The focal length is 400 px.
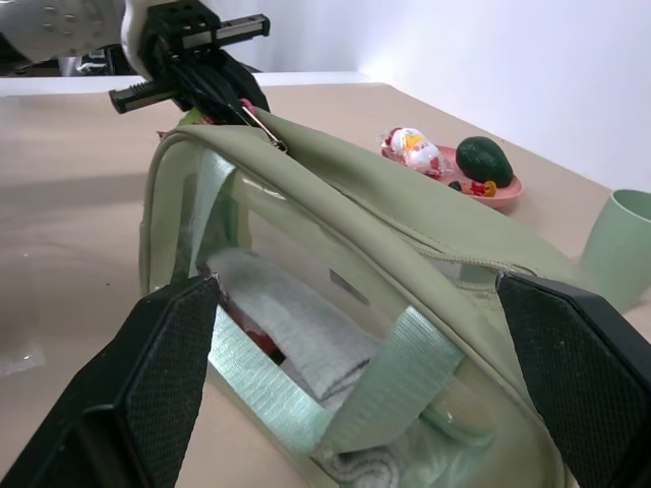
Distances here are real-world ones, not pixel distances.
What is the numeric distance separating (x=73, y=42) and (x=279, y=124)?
0.17 metres

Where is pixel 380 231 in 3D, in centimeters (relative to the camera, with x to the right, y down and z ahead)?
(2.1, -0.3, 13.8)

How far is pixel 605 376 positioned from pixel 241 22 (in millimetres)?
269

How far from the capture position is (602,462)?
0.07 metres

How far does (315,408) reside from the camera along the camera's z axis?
0.654ft

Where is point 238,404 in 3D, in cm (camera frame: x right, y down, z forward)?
(-5.0, 10.0, 24.7)

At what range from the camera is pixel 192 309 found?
3.24 inches

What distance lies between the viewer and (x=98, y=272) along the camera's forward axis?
1.058 feet

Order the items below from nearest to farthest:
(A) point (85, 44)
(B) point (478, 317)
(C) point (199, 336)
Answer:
(C) point (199, 336) < (B) point (478, 317) < (A) point (85, 44)

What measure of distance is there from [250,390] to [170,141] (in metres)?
0.14

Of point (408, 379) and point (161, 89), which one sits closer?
point (408, 379)

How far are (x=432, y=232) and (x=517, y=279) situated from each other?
0.06m

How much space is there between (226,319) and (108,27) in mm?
210

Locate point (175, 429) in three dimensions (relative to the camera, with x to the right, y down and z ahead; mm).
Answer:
(-26, 33, 71)

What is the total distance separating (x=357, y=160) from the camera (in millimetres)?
183

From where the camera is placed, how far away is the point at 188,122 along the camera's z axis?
0.795 feet

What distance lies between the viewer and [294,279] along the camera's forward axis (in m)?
0.23

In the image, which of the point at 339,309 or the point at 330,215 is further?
the point at 339,309

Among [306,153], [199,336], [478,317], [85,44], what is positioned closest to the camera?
[199,336]

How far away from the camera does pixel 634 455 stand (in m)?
0.06

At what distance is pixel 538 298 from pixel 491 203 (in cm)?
44.9

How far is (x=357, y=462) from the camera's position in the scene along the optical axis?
194 mm
